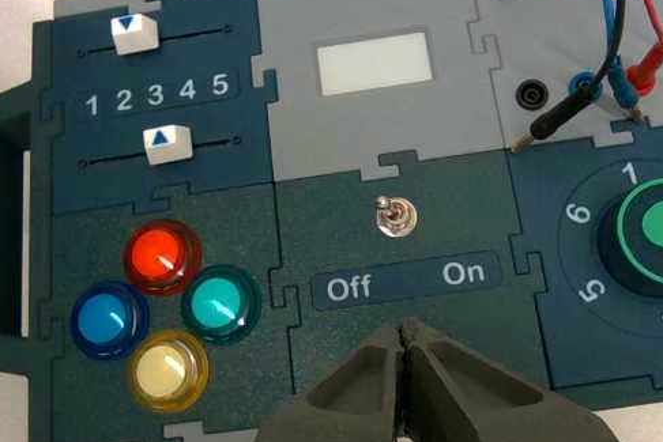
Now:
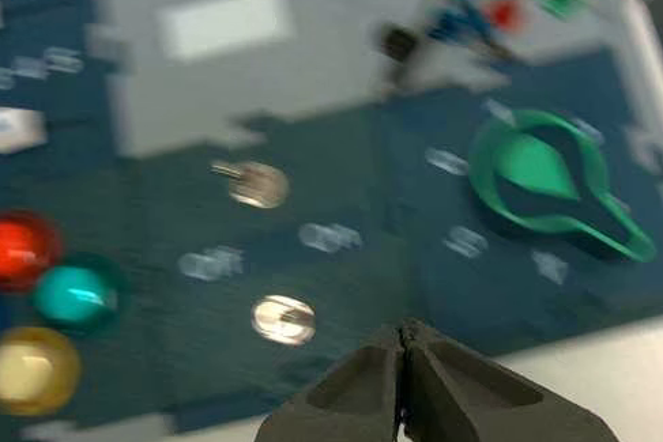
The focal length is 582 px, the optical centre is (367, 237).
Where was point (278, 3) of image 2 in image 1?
[424, 49]
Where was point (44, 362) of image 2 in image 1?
[181, 364]
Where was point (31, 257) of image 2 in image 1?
[178, 265]
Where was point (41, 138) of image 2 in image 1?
[191, 153]
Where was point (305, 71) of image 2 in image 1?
[444, 114]
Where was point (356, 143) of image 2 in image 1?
[489, 186]
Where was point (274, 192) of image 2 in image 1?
[408, 225]
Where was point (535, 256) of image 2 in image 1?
[660, 310]
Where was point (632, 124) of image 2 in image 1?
out of view
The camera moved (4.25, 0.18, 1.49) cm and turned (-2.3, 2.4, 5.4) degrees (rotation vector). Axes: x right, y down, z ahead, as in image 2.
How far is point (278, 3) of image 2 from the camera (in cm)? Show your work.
Same point in image 1: (424, 49)
Lens distortion: small
With the camera's turn undone = (424, 49) rotated by (2.3, -2.4, -5.4) degrees = (381, 20)
Disparity in x = 381 - 278 = 103 px
Pixels from centre = 381 - 367 = 14 px
Depth = (focal length * move right - pixels from centre * move ahead) / disparity = (582 * 4.25 - 14 * 1.49) / 103 = (2473.5 - 20.86) / 103 = 2452.64 / 103 = 23.8 cm
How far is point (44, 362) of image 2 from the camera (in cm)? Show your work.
Same point in image 1: (181, 364)
Lens distortion: small
With the camera's turn undone = (181, 364) rotated by (2.3, -2.4, -5.4) degrees = (167, 359)
Disparity in x = 167 - 44 = 123 px
Pixels from centre = 167 - 367 = -200 px
Depth = (focal length * move right - pixels from centre * move ahead) / disparity = (582 * 4.25 - (-200) * 1.49) / 123 = (2473.5 - (-298)) / 123 = 2771.5 / 123 = 22.5 cm
